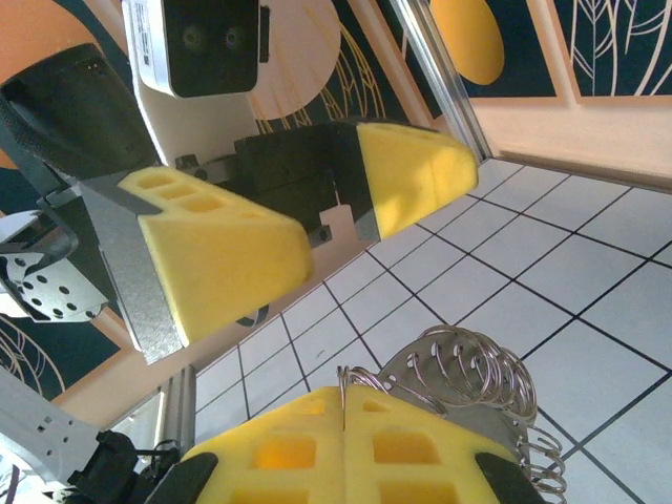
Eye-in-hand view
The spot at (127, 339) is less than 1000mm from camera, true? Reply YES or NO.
YES
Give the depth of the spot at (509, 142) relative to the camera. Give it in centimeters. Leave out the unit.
75.4
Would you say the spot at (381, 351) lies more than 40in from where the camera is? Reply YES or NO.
NO
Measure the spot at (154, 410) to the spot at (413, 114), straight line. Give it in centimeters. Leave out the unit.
74.1
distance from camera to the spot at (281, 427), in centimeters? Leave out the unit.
7.2
